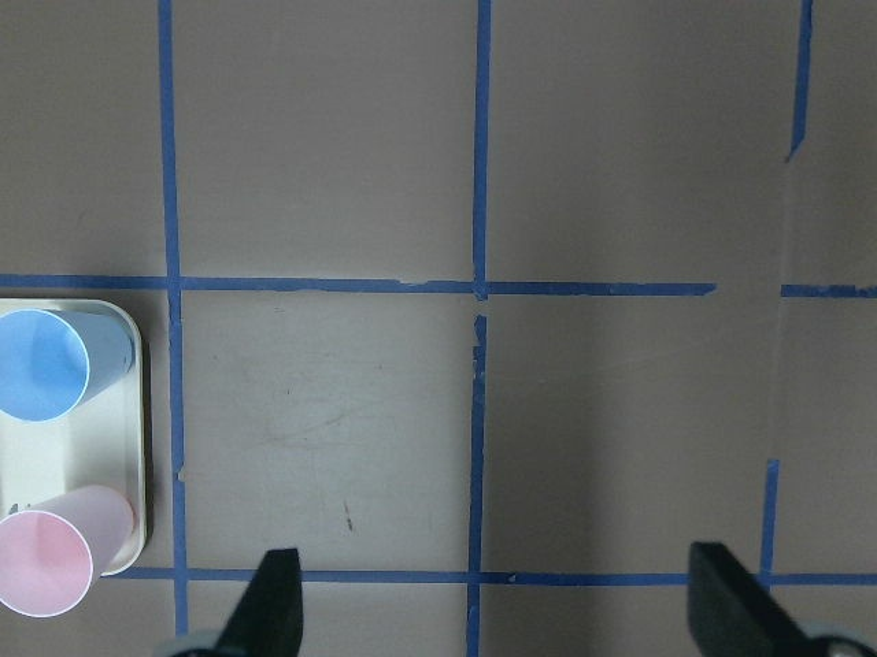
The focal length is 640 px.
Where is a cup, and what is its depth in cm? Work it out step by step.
Pixel: (62, 541)
Endpoints: (45, 502), (82, 597)
Apparent size = sqrt((82 - 45)**2 + (597 - 502)**2) = 102 px
Physical size ~ 7.2 cm
Distance = focal length * physical size / apparent size = 640 * 7.2 / 102 = 45.2 cm
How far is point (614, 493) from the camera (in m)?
0.517
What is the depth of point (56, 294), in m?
0.490
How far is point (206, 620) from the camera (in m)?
0.526
